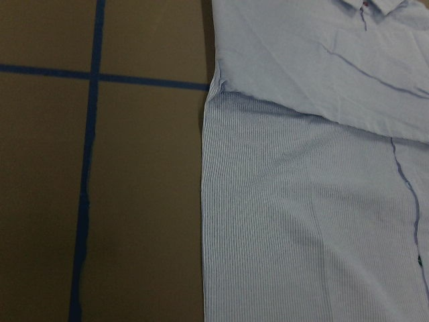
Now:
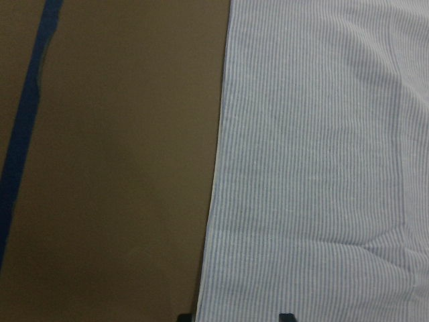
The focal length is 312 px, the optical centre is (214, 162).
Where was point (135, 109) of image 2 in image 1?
[146, 304]
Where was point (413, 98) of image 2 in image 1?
[333, 250]
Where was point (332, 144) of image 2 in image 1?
[281, 298]
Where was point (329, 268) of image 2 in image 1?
out of view
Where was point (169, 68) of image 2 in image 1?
[166, 266]
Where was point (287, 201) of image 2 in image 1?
out of view
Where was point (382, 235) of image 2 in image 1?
out of view
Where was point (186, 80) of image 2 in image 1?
[177, 272]
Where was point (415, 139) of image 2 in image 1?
[337, 281]
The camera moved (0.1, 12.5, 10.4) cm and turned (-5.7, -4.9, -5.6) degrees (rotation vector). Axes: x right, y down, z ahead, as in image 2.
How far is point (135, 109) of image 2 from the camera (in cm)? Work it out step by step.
Match in image 1: (146, 304)
Lens distortion: small
With the camera's turn undone = (146, 304) rotated by (5.7, 4.9, 5.6) degrees = (164, 261)
Shift in y = 261 − 109 = 152 px
Pixels from centre = 261 − 162 = 99 px
Depth = (focal length × move down − pixels from centre × move ahead) ÷ shift = (312 × 12.5 − 99 × 10.4) ÷ 152 = (3900 − 1029.6) ÷ 152 = 2870.4 ÷ 152 = 18.9 cm
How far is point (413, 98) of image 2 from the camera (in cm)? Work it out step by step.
Match in image 1: (333, 250)
Lens distortion: small
With the camera's turn undone = (333, 250) rotated by (5.7, 4.9, 5.6) degrees = (353, 232)
Shift in y = 232 − 98 = 134 px
Pixels from centre = 232 − 162 = 70 px
Depth = (focal length × move down − pixels from centre × move ahead) ÷ shift = (312 × 12.5 − 70 × 10.4) ÷ 134 = (3900 − 728) ÷ 134 = 3172 ÷ 134 = 23.7 cm
